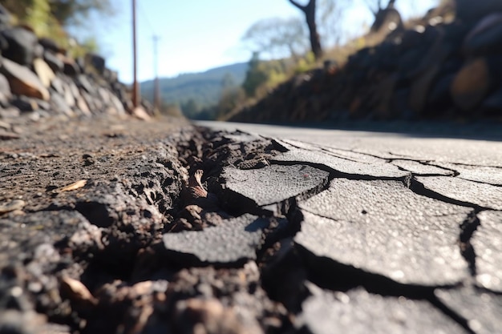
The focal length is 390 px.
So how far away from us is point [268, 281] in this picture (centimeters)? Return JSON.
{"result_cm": 38.7}
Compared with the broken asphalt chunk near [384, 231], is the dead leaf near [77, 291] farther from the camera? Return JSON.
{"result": false}
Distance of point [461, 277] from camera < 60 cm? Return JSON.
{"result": true}
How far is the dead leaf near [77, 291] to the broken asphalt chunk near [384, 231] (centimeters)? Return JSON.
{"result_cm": 32.8}
